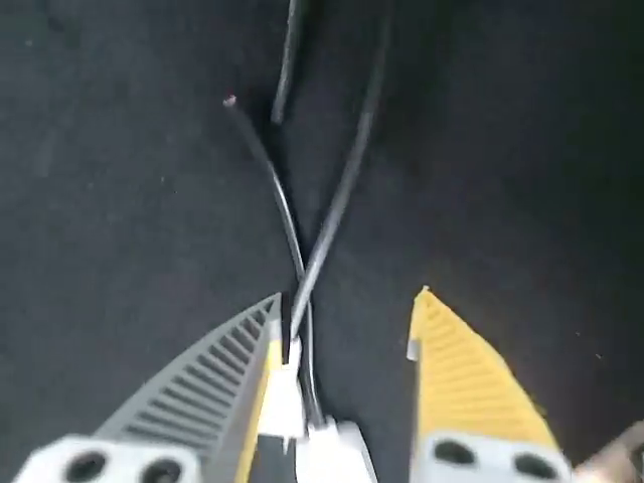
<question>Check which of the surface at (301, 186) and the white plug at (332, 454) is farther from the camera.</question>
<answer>The white plug at (332, 454)</answer>
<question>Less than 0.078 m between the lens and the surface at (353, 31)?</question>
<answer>No</answer>
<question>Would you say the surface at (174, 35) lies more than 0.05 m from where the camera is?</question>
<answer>Yes</answer>
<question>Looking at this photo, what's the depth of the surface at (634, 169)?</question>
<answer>0.152 m</answer>
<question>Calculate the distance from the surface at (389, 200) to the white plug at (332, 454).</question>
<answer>0.112 m</answer>
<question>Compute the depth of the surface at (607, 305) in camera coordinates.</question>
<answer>0.174 m</answer>
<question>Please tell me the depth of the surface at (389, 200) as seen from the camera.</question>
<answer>0.157 m</answer>
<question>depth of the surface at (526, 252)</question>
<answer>0.165 m</answer>
